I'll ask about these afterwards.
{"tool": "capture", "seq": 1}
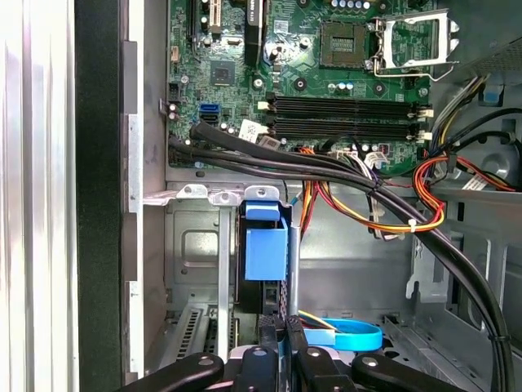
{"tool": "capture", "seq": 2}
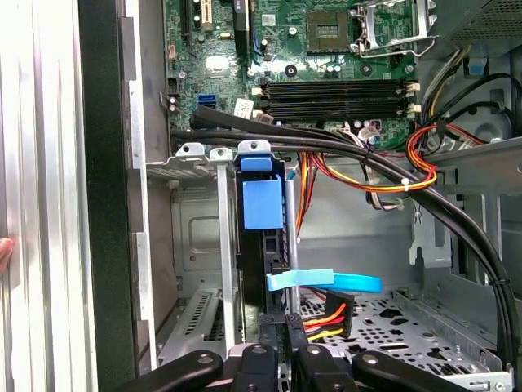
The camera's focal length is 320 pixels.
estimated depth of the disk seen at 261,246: 17.9 cm
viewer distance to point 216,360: 10.6 cm
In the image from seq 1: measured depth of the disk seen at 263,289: 17.1 cm
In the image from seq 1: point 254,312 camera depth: 17.0 cm
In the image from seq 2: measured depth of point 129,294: 15.5 cm
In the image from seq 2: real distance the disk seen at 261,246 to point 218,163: 5.1 cm
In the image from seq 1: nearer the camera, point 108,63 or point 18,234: Point 108,63
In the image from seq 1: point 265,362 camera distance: 10.4 cm
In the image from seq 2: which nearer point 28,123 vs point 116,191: Point 116,191
